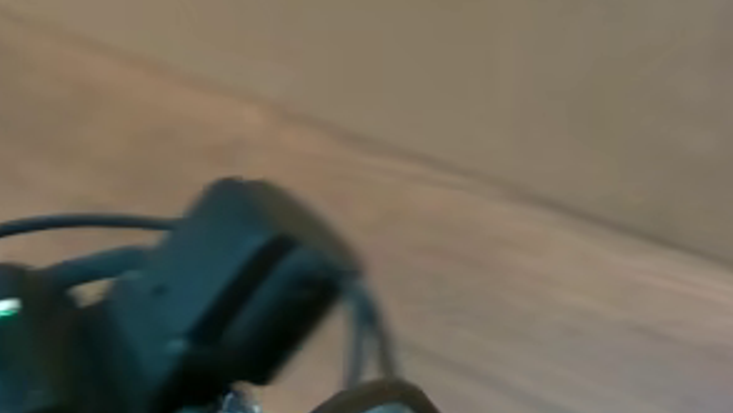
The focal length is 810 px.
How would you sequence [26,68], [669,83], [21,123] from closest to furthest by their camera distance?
[669,83], [21,123], [26,68]

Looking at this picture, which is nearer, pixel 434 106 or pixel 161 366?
pixel 161 366

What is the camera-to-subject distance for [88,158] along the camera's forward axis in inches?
30.13

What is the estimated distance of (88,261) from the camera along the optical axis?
300 mm

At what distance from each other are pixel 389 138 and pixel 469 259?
14.0 centimetres

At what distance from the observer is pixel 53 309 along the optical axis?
0.900 ft

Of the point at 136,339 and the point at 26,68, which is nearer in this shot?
the point at 136,339

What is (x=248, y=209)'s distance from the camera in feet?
0.912

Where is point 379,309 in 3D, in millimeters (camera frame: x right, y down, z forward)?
(8, 77, 629)

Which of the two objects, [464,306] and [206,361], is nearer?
[206,361]

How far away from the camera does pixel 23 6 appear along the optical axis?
0.911 meters

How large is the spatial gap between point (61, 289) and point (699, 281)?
486 millimetres

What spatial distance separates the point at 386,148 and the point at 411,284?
147 millimetres

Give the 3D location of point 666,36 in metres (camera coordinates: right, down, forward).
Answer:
(0.186, -0.107, 0.517)

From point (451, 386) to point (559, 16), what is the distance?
0.264m

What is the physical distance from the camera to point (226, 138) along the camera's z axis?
30.14 inches

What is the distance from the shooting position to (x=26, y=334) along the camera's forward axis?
10.00 inches

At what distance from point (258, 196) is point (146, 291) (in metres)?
0.052

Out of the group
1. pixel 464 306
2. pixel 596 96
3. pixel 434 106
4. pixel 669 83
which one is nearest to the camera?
pixel 669 83

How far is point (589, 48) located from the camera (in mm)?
553

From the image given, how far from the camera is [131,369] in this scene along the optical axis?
277 millimetres

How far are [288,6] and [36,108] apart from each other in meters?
0.323

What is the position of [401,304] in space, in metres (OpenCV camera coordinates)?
(0.025, 0.074, 0.630)
